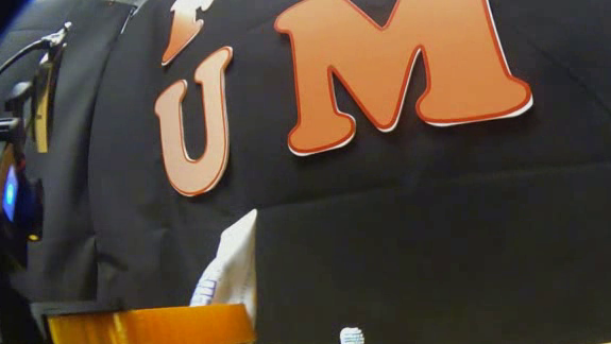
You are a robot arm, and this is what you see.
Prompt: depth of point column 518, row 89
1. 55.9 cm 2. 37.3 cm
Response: 2

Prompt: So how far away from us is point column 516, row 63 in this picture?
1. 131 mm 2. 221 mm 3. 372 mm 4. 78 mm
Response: 3

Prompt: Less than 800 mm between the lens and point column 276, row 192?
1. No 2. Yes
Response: 2

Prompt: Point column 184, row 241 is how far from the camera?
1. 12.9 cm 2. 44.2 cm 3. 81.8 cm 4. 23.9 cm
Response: 3

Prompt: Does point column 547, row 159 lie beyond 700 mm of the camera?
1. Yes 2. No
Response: 2

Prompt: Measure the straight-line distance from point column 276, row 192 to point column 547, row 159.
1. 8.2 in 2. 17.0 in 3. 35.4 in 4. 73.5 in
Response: 2

